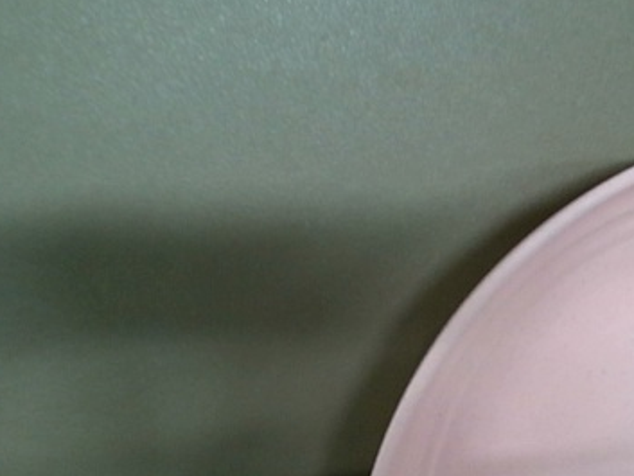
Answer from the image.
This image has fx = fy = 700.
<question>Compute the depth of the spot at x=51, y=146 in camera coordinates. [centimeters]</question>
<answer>15.0 centimeters</answer>
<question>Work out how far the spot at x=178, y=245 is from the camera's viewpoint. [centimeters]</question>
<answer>15.5 centimeters</answer>
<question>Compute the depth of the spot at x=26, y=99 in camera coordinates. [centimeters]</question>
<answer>14.9 centimeters</answer>
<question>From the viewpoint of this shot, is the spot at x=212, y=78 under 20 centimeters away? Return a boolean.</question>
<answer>True</answer>
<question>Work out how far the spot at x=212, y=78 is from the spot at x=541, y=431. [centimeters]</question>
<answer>11.2 centimeters</answer>
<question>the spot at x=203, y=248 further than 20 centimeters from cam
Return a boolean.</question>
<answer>False</answer>
